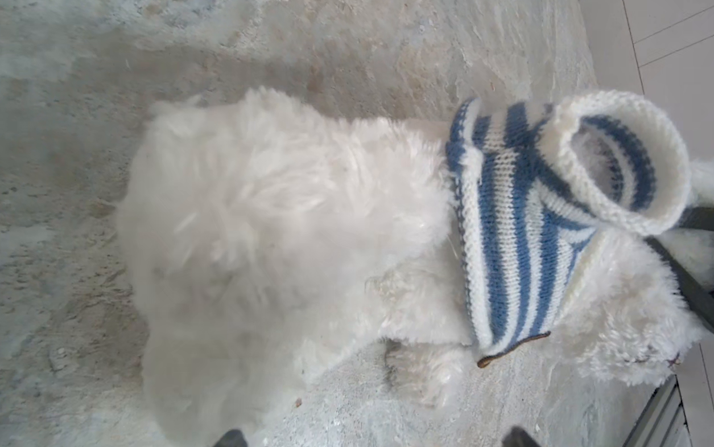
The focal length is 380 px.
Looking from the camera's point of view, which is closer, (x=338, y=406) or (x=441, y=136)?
(x=441, y=136)

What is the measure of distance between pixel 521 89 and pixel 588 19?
0.373 metres

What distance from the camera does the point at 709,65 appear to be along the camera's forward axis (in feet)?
1.782

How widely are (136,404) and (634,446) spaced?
56.4 cm

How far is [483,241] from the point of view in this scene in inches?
5.81

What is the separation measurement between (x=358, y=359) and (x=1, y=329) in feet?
0.513

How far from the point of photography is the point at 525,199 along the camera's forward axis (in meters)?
0.140

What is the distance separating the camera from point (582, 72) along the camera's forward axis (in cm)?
56.0

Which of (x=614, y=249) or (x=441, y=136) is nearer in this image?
(x=441, y=136)

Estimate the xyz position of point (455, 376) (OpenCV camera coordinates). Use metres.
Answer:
(0.072, 0.105, 0.274)

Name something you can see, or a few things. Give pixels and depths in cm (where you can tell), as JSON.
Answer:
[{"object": "teddy bear", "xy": [271, 221]}, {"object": "blue-and-white striped shirt", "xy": [513, 232], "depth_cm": 14.5}]

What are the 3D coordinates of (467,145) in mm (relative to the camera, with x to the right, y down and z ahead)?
(42, -27, 143)

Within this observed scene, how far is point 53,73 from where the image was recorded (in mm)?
157

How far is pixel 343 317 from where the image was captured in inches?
6.19

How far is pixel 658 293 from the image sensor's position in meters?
0.202

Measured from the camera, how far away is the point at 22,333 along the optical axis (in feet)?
0.453

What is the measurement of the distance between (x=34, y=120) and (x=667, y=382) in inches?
31.84

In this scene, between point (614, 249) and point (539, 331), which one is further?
point (614, 249)
